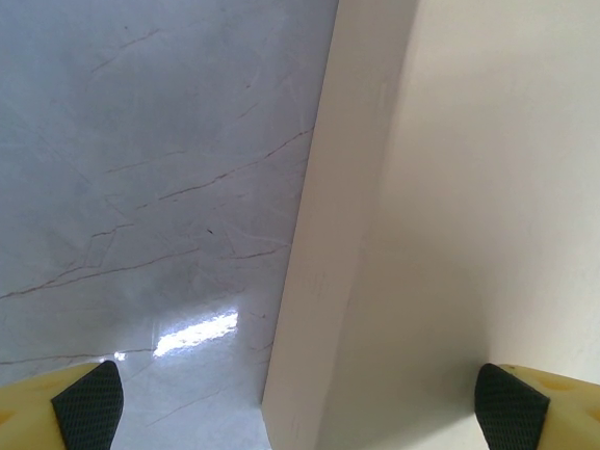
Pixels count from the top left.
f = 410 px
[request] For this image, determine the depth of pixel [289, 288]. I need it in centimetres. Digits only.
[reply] 10.8
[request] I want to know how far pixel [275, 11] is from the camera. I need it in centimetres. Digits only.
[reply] 9.5
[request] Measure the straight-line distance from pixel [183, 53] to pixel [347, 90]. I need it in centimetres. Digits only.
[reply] 3.8
